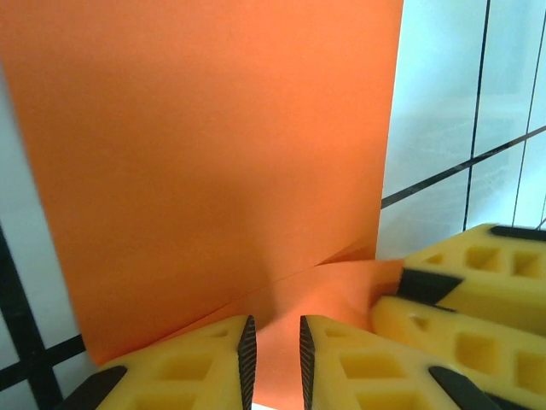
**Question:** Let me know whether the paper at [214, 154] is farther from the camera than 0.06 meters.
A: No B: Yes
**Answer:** B

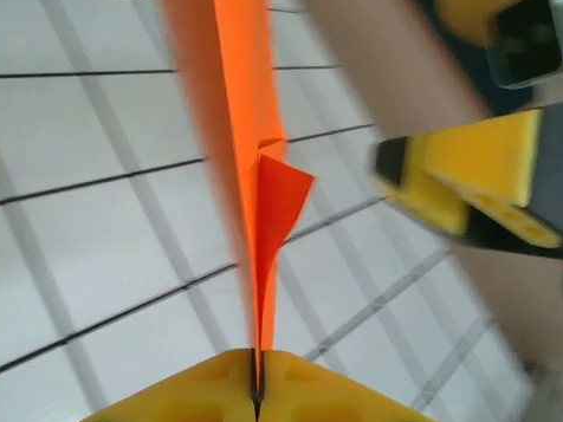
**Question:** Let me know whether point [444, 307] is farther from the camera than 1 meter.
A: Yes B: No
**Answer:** B

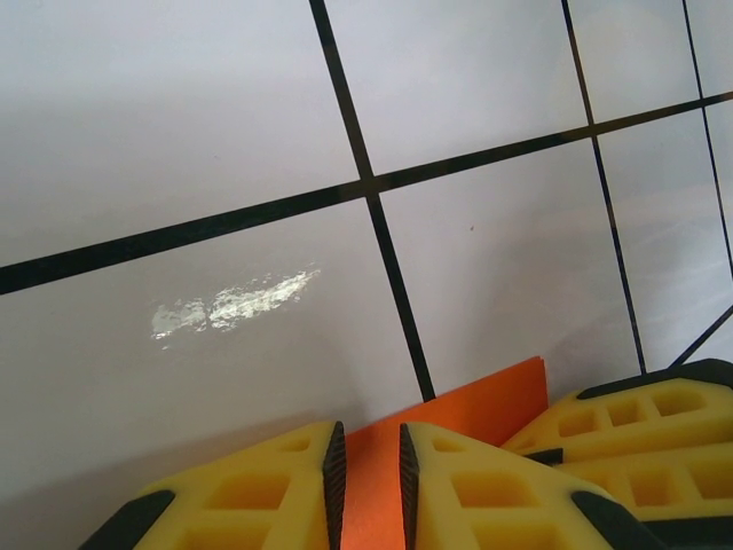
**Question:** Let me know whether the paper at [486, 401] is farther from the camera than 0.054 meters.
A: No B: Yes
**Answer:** B

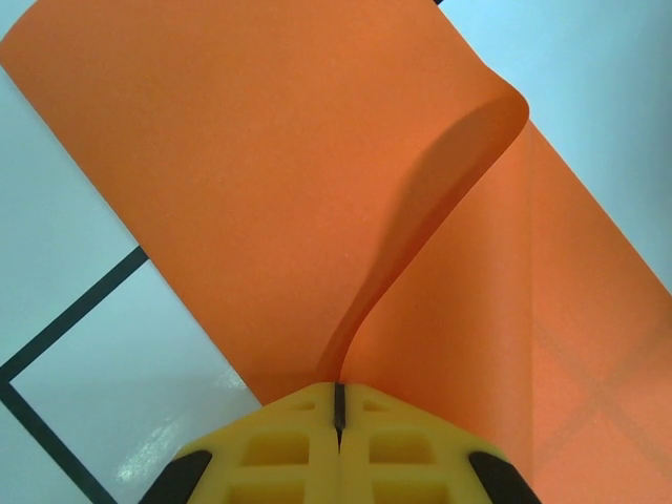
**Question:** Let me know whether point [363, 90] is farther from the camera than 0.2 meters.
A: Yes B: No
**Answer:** B

